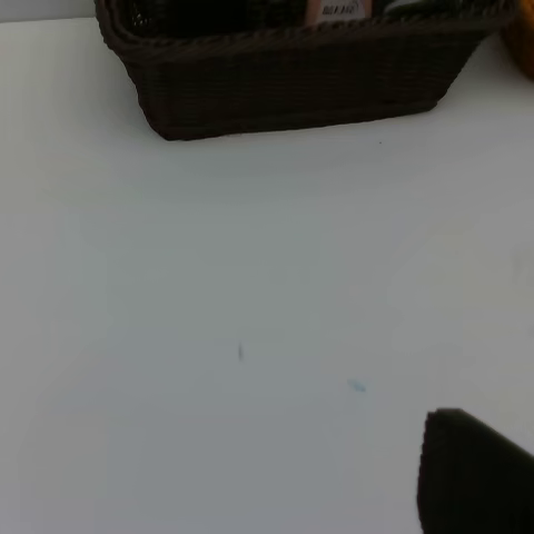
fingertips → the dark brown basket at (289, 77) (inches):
16
